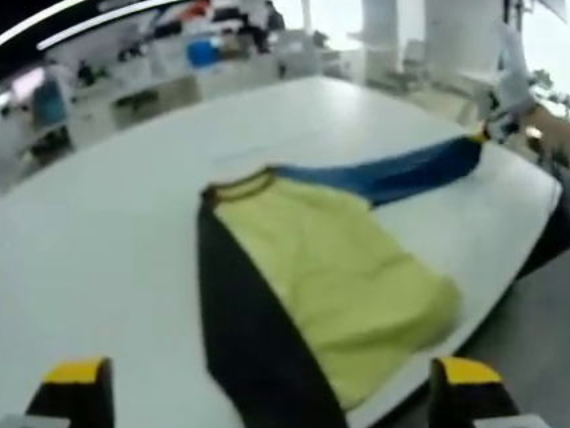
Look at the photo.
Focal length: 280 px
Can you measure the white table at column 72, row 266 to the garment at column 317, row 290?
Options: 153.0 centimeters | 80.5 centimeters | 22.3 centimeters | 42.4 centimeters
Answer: 42.4 centimeters
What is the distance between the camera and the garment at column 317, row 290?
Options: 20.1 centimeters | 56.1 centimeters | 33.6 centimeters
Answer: 33.6 centimeters
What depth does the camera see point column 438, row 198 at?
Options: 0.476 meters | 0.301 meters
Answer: 0.476 meters
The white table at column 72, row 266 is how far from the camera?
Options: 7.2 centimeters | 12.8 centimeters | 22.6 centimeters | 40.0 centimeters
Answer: 40.0 centimeters
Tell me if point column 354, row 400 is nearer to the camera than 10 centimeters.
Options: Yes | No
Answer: No
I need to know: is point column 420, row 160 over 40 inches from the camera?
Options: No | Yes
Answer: No
